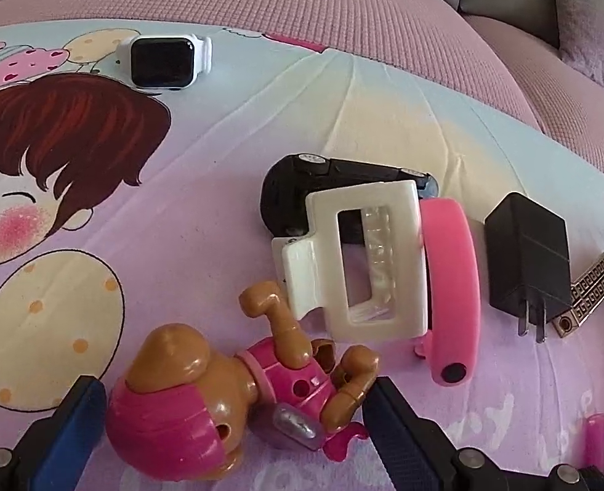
Q: State how much farther from the camera the spot at pixel (161, 152) is than the toy dog at (228, 400).
A: 7.6cm.
Q: So how far away from us is the spot at pixel (33, 139) in this picture?
A: 15.2cm.
Q: I want to know how far the spot at pixel (253, 423) is from the camera.
A: 9.7cm.
Q: Give the depth of the spot at pixel (245, 157) relative to the camera.
A: 17.2cm.
Q: How far does the spot at pixel (205, 153) lie from the point of view of this shot?
A: 16.8cm.
